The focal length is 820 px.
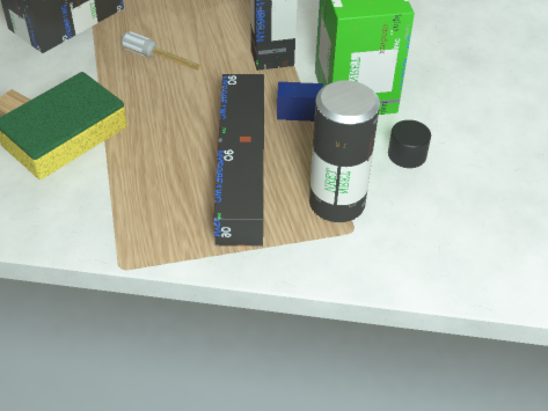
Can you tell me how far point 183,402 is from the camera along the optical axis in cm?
135.8

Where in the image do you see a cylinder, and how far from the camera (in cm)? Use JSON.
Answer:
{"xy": [409, 144], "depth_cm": 79.3}

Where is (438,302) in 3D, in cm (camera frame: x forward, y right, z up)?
(71.2, 14.0, -8.2)

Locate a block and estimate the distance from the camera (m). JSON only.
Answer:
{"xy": [297, 101], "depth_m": 0.836}

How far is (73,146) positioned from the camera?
2.626ft

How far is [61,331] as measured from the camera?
1.44 meters

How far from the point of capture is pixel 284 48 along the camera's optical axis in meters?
0.89

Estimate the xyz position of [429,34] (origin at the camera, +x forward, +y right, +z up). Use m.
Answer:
(0.958, 0.181, 0.200)

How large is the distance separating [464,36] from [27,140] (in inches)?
19.99

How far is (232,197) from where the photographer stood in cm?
73.5

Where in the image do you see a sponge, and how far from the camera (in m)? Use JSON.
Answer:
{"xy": [60, 124], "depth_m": 0.798}

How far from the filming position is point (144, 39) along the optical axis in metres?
0.91

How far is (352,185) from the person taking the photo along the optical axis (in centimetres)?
72.5

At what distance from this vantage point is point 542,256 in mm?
747
